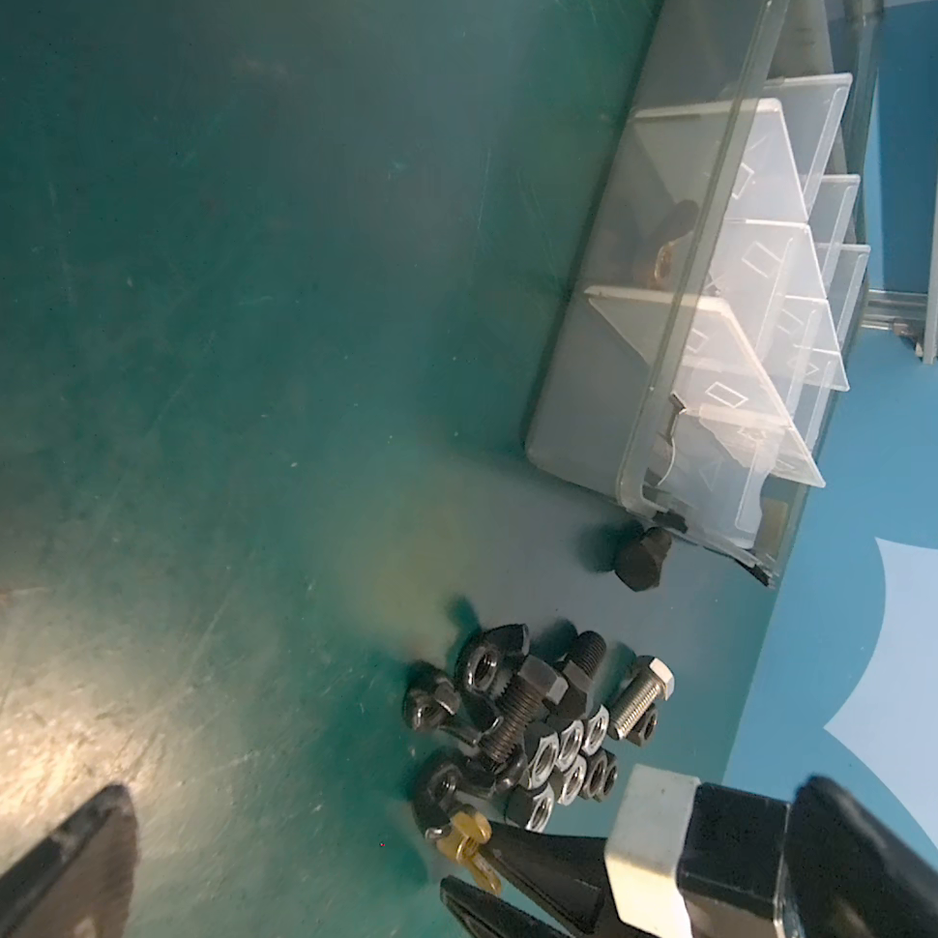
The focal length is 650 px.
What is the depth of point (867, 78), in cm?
46.7
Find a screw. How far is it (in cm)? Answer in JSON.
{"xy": [648, 684], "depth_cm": 37.7}
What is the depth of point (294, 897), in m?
0.197
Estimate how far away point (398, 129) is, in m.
0.163
